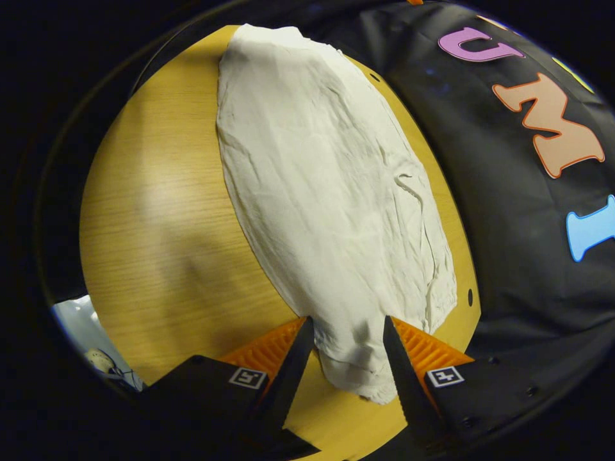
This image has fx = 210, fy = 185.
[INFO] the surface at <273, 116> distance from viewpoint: 0.181 meters.
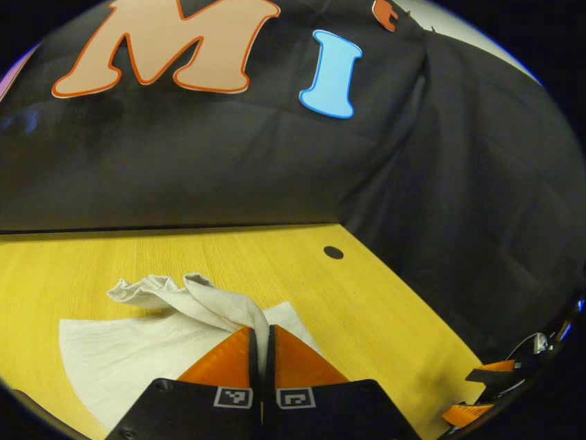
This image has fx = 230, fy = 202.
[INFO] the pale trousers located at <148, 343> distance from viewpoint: 0.197 meters.
